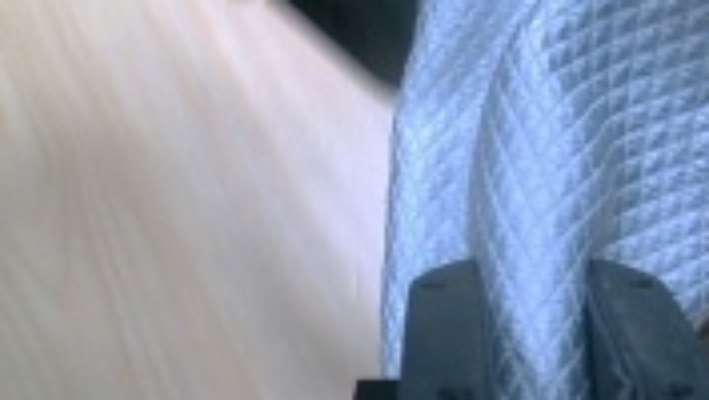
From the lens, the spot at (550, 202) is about 9 cm away.
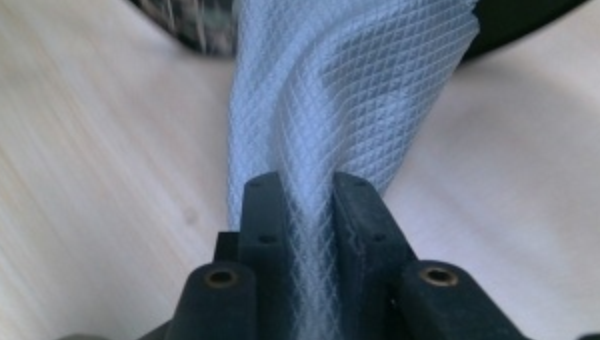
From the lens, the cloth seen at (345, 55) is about 10 cm away.
